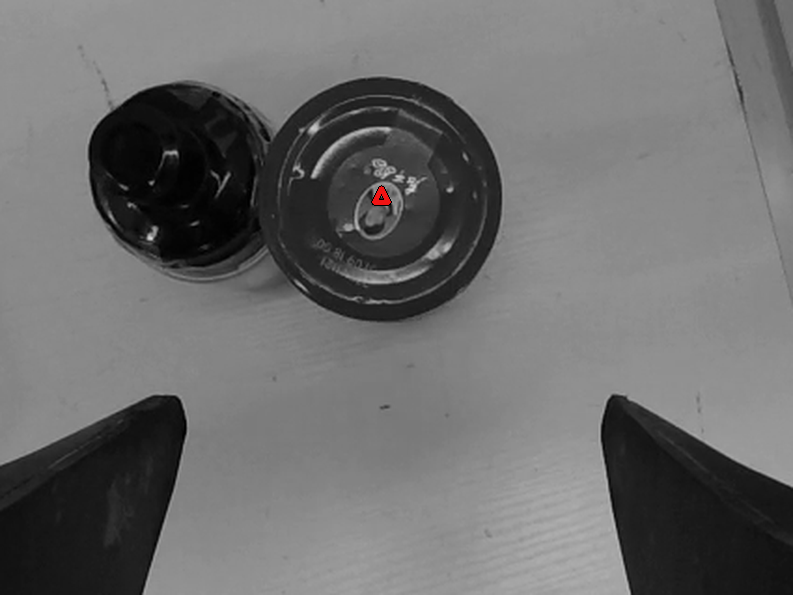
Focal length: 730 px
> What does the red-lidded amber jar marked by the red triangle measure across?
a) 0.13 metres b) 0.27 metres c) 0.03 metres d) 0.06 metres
d
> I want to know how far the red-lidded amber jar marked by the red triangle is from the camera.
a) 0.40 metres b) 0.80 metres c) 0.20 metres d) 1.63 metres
c
